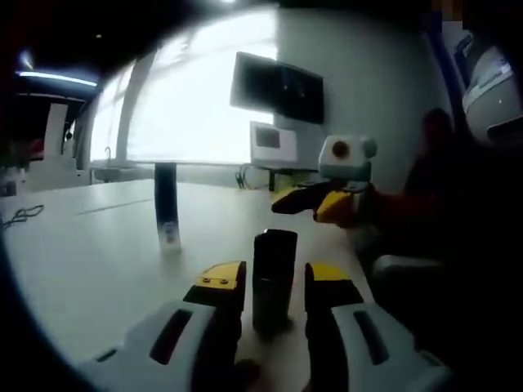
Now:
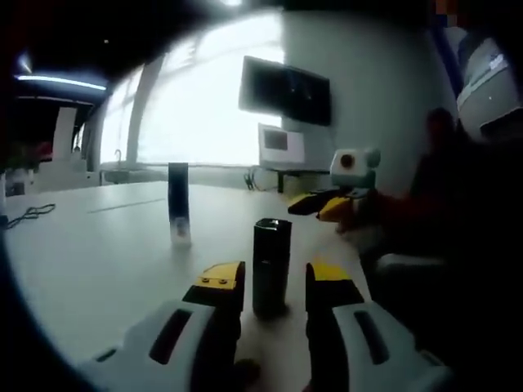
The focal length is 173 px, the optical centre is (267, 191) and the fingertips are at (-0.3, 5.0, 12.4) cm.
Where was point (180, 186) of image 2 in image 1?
[167, 188]
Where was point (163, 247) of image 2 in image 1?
[152, 250]
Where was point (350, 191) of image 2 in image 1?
[346, 185]
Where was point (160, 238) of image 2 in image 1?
[150, 238]
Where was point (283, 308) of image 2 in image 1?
[287, 322]
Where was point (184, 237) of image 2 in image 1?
[173, 243]
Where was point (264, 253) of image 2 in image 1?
[264, 269]
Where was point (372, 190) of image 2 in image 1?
[369, 185]
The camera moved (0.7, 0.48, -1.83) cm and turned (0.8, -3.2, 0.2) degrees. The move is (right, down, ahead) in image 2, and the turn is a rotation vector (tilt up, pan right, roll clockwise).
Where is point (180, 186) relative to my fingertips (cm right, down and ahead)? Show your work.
Same point in image 1: (167, 188)
Lens distortion: too large to triangulate
Depth by eye ≈ 21.8 cm
Right of the camera ≈ -12.0 cm
Down from the camera ≈ -0.7 cm
Offset = (right, down, depth) - fingertips = (-12.0, -0.7, 21.8) - (-0.3, 5.0, 12.4) = (-11.7, -5.7, 9.4) cm
If I closed now, would that point be between the fingertips? no
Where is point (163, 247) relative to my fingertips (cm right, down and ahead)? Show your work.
Same point in image 1: (152, 250)
Lens distortion: too large to triangulate
Depth by eye ≈ 23.5 cm
Right of the camera ≈ -17.0 cm
Down from the camera ≈ 9.2 cm
Offset = (right, down, depth) - fingertips = (-17.0, 9.2, 23.5) - (-0.3, 5.0, 12.4) = (-16.7, 4.2, 11.1) cm
If I closed now, would that point be between the fingertips? no
